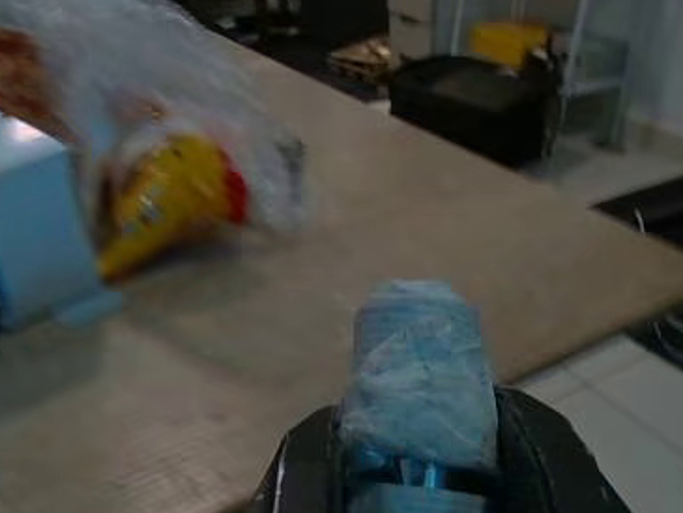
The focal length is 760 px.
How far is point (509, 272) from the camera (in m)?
0.40
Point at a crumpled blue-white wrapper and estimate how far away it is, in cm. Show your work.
Pixel: (416, 364)
Edge pixels: (353, 364), (494, 378)
Apparent size = sqrt((494 - 353)^2 + (378 - 364)^2) = 142 px
Physical size ≈ 1.9 cm
Distance from the camera = focal length * physical size / apparent size = 760 * 1.9 / 142 = 10.2 cm
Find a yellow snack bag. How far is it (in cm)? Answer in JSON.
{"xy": [165, 197], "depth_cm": 36.3}
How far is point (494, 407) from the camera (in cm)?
9.7
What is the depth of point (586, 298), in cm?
38.2
